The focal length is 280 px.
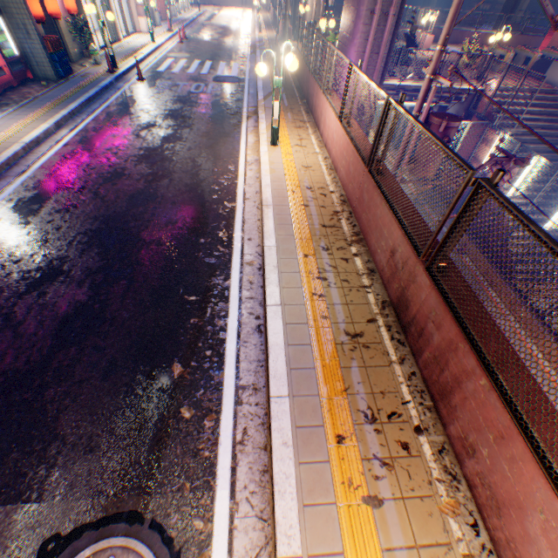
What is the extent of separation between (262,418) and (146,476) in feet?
4.36

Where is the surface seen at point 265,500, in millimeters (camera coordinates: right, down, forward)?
(-137, 2255, 2836)

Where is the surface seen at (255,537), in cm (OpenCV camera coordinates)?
(-23, 245, 265)

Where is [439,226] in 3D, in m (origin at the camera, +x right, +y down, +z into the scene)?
(1.83, -0.60, 3.17)

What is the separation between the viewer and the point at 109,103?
1060 centimetres

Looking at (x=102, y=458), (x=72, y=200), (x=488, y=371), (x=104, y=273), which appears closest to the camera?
(x=488, y=371)

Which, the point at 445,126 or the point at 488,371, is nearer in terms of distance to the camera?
the point at 488,371

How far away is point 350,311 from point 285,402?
1.72m

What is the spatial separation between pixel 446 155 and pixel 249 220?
3.90m

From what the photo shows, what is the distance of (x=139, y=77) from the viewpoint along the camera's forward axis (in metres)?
12.8

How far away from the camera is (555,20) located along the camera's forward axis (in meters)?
6.17

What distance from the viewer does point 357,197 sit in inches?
229

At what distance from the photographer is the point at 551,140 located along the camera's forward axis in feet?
48.6

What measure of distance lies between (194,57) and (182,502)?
2158 centimetres

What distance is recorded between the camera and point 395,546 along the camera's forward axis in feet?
8.28

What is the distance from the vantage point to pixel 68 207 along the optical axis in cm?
602

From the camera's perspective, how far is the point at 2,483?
2.82 m

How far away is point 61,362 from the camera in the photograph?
3.70m

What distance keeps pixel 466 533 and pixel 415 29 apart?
64.7ft

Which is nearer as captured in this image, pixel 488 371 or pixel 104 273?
pixel 488 371

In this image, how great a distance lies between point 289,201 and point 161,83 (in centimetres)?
1131

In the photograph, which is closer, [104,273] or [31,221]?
[104,273]

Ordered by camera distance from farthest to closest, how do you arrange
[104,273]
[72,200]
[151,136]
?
[151,136] > [72,200] > [104,273]
